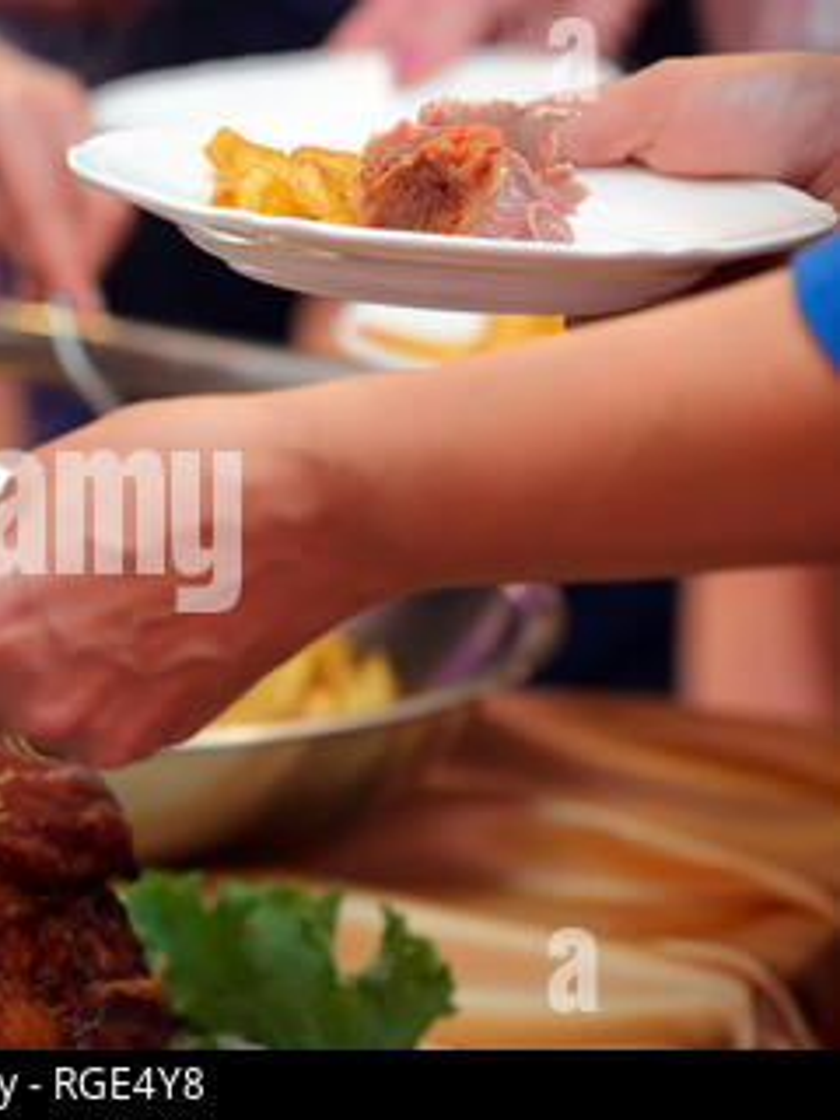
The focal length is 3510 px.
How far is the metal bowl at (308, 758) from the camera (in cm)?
142.4
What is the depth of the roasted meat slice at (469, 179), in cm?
108.5
